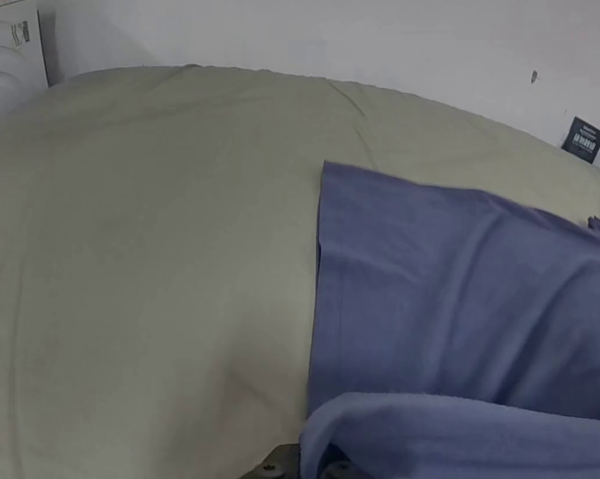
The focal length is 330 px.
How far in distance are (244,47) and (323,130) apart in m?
0.631

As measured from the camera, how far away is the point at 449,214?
0.353m

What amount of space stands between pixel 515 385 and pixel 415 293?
0.111m

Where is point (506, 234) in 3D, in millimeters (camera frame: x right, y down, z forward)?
(239, -15, 341)

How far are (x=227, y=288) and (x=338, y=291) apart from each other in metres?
0.087

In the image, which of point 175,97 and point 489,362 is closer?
point 489,362

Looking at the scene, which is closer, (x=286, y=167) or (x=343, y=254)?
(x=343, y=254)

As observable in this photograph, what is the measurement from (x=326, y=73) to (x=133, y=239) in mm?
876

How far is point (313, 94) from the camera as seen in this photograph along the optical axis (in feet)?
2.222

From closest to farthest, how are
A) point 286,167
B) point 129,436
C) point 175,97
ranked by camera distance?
point 129,436, point 286,167, point 175,97

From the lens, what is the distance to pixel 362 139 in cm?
49.9

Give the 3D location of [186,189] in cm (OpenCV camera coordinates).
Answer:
(-12.1, -5.6, 34.5)

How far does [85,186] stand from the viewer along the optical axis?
34.1 centimetres

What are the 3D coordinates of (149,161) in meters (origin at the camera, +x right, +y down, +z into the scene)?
(-0.187, -0.104, 0.390)

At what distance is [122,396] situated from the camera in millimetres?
176

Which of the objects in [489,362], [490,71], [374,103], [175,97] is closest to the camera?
[489,362]

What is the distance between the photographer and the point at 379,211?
349mm

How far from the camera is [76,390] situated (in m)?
0.172

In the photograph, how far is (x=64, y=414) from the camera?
158 millimetres

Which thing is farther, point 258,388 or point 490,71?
point 490,71

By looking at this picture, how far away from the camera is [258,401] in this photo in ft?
0.610

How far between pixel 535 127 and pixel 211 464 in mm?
1290

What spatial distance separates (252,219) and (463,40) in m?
0.952
